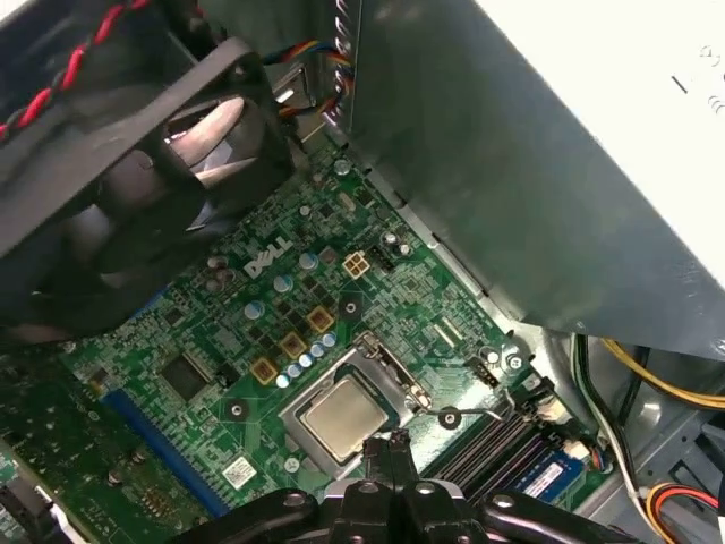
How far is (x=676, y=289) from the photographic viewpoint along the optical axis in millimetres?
101

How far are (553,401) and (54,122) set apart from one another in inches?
8.50

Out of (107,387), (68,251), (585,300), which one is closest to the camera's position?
(68,251)

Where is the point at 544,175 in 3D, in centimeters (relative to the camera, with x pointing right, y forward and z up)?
(4.6, 11.1, 2.6)

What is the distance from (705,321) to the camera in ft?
0.331

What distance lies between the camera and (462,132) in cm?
13.0

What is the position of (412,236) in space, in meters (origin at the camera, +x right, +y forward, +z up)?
(0.026, 0.228, 0.021)

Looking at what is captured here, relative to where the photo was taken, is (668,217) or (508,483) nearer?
(668,217)

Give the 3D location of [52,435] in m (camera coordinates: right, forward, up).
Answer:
(-0.112, 0.162, -0.057)

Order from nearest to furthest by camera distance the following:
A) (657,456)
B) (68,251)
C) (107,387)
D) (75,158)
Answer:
(75,158)
(68,251)
(107,387)
(657,456)

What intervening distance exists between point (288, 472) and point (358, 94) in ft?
0.581

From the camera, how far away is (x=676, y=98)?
0.289 feet

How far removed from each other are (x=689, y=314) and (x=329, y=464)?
0.551 feet

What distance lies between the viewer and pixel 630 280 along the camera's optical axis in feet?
0.374

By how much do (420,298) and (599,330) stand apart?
0.299 feet

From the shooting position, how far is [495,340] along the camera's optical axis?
9.03 inches

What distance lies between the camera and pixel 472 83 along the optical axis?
0.107m

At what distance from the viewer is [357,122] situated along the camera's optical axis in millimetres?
203

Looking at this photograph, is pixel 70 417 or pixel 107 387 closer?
pixel 70 417

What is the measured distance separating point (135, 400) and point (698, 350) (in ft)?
0.740

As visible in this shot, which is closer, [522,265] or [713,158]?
[713,158]

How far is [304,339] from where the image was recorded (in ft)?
0.715

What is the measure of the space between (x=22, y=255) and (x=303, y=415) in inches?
5.76
